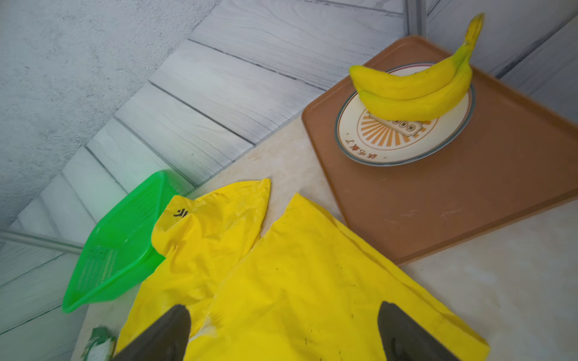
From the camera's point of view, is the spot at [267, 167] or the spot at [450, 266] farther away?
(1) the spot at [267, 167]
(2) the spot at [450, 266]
1
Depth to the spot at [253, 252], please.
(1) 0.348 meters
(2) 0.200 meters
1
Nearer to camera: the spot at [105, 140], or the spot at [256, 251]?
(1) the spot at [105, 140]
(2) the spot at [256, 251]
2
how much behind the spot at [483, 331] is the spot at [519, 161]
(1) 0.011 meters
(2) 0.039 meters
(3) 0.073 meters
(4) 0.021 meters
2
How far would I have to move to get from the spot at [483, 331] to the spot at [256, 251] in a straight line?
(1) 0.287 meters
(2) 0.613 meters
1
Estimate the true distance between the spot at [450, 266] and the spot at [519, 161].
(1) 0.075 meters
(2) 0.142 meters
2
